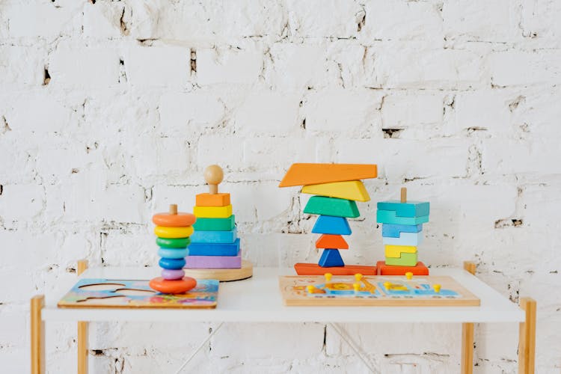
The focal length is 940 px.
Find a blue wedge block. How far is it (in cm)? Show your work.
Pixel: (215, 249)
Edges: (189, 250), (238, 247)
Apparent size = sqrt((238 - 189)^2 + (250 - 247)^2) = 49 px
True size: about 8.0 cm
Distance from the camera = focal length * true size / apparent size = 940 * 8.0 / 49 = 153.5 cm
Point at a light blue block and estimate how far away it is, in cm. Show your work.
Pixel: (398, 220)
Edges: (376, 216), (428, 221)
Apparent size = sqrt((428 - 376)^2 + (221 - 216)^2) = 52 px
True size: about 8.6 cm
Distance from the camera = focal length * true size / apparent size = 940 * 8.6 / 52 = 155.5 cm
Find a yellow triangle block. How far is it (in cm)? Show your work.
Pixel: (339, 190)
Edges: (302, 188), (367, 191)
Apparent size = sqrt((367 - 302)^2 + (191 - 188)^2) = 65 px
True size: about 10.6 cm
Distance from the camera = focal length * true size / apparent size = 940 * 10.6 / 65 = 153.3 cm
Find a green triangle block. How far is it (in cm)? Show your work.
Pixel: (332, 207)
Edges: (306, 204), (359, 212)
Apparent size = sqrt((359 - 306)^2 + (212 - 204)^2) = 54 px
True size: about 8.8 cm
Distance from the camera = focal length * true size / apparent size = 940 * 8.8 / 54 = 153.2 cm
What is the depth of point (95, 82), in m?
1.632
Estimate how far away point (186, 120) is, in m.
1.639
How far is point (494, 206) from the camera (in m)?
1.664
